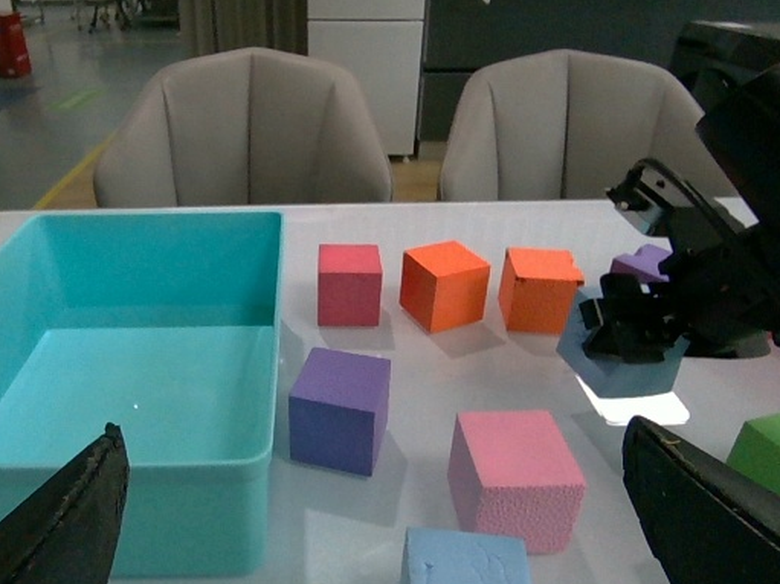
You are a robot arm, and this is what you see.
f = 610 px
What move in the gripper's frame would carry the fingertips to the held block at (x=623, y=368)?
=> Move 20.1cm to the right, 17.0cm down and 24.2cm forward.
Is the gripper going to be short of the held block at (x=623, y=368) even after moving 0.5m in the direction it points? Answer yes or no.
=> No.
